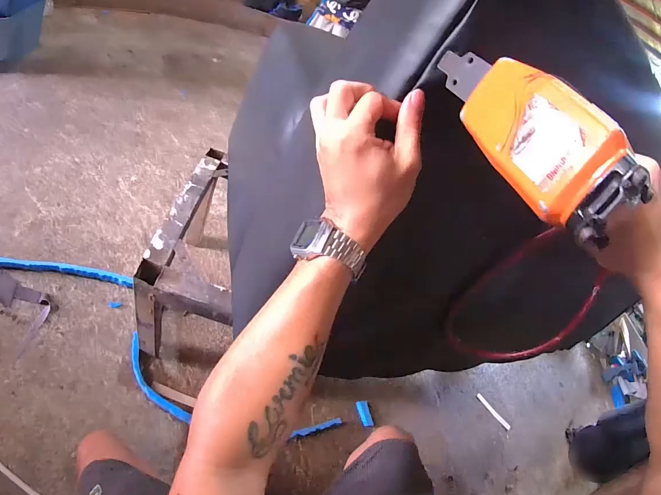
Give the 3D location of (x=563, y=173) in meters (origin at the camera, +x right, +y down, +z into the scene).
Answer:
(0.101, -0.033, 0.127)

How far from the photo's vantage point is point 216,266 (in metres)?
1.131

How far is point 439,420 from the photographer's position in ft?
3.488

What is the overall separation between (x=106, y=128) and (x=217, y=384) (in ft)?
5.152

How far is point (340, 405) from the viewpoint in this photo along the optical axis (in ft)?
3.192

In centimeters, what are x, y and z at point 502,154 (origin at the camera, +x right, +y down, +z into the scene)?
(8.4, -4.7, 15.6)

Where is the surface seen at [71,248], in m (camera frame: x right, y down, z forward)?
(-0.819, 0.002, 0.895)

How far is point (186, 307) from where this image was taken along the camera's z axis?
0.623 m

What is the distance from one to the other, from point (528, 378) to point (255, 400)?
164.7 centimetres

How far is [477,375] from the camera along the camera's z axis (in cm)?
131.0

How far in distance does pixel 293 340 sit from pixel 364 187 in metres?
0.120

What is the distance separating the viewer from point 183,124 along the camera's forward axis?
1.600 metres

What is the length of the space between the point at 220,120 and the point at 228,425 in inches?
71.74

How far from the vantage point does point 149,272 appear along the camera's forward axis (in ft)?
1.983

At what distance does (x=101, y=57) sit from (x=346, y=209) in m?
2.767

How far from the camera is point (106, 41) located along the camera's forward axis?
209.4cm

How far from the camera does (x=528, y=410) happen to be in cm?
127.3
